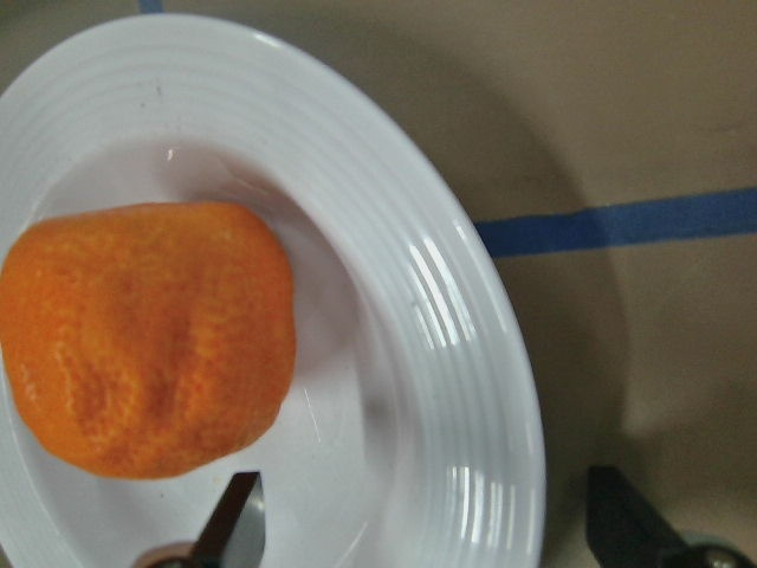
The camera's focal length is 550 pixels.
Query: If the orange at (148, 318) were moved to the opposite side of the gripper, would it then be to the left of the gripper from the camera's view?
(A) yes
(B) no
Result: B
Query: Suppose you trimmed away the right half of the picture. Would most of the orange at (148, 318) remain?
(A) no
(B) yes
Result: B
